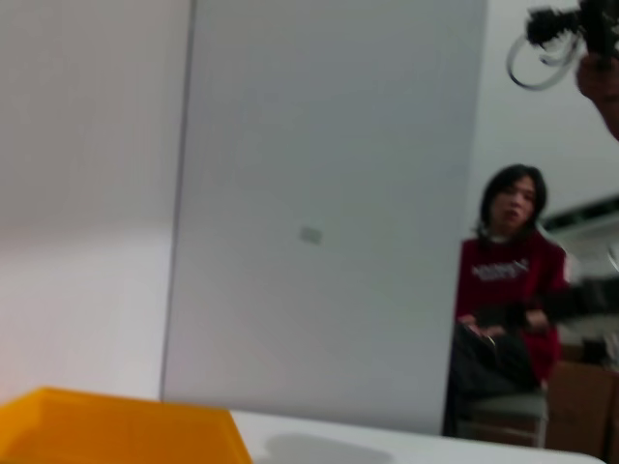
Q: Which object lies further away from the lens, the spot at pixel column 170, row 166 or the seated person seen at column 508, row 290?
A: The seated person seen at column 508, row 290
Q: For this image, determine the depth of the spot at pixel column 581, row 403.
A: 2.40 m
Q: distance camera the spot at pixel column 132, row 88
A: 0.68 m
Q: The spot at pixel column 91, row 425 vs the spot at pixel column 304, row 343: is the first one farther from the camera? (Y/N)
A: N
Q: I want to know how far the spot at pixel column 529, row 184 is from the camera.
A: 1.98 m
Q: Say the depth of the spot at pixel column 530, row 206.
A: 1.98 m
